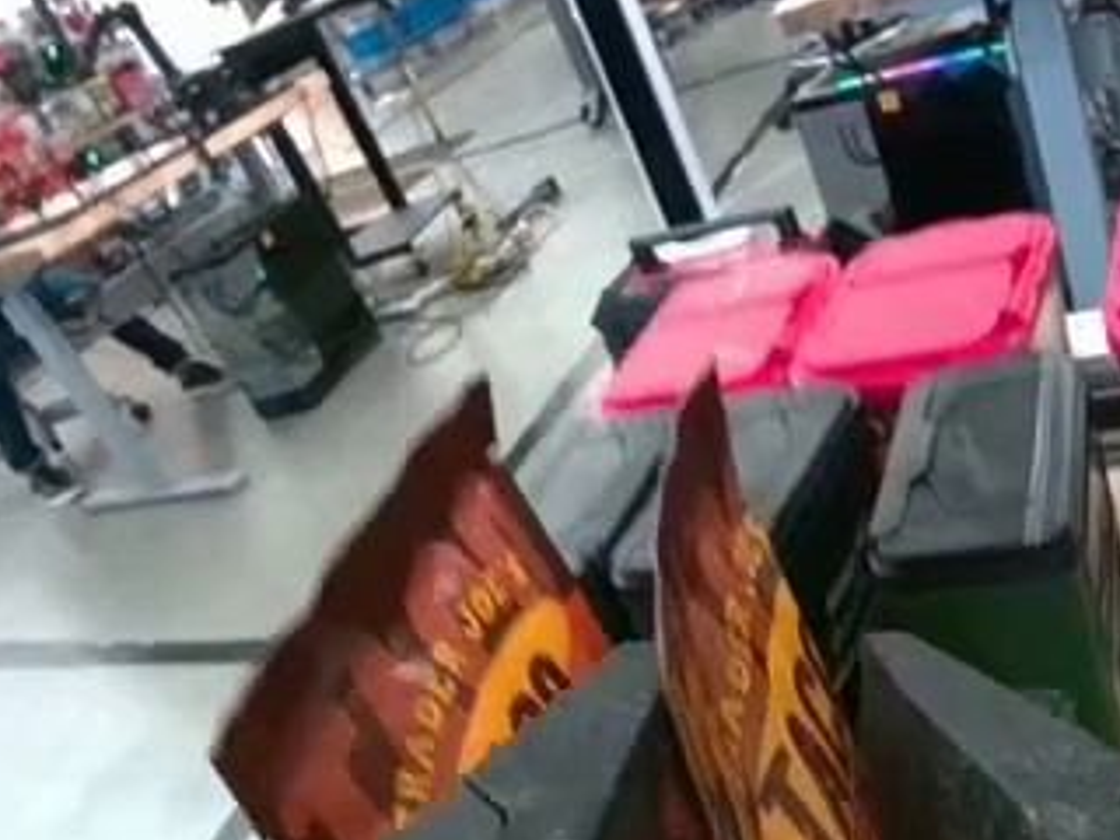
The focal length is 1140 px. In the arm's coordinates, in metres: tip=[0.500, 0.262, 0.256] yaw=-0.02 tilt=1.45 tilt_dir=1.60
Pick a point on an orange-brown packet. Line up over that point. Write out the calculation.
Orange-brown packet: at (743, 722)
Spot straight below the gripper: (769, 685)
Error right in the picture ≈ -0.003 m
Error up in the picture ≈ -0.005 m
Picture right, in the arm's axes = (cos(yaw), sin(yaw)) = (cos(-0.02), sin(-0.02)) = (1.000, -0.020)
Picture up, in the arm's axes = (-sin(yaw), cos(yaw)) = (0.020, 1.000)
Move = error right * picture right + error up * picture up = -0.003 * (1.000, -0.020) + (-0.005) * (0.020, 1.000) = (-0.003, -0.005) m
Goal = tip + move = (0.500, 0.262) + (-0.003, -0.005) = (0.497, 0.257) m
Length of the move = sqrt((-0.003)^2 + (-0.005)^2) = 0.006 m
Lined up already (within 0.02 m)? 0.006 < 0.02, so yes
